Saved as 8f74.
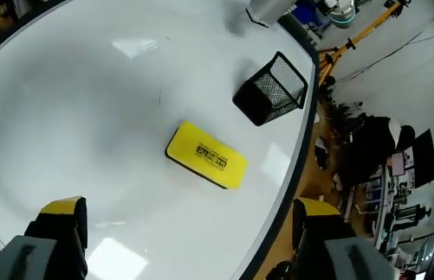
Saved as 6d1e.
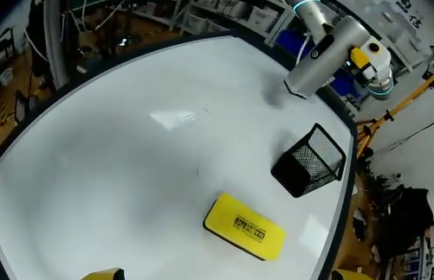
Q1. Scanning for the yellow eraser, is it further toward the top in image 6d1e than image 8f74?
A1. no

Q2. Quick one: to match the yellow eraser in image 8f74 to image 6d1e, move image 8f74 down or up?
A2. down

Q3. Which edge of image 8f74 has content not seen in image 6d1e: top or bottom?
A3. bottom

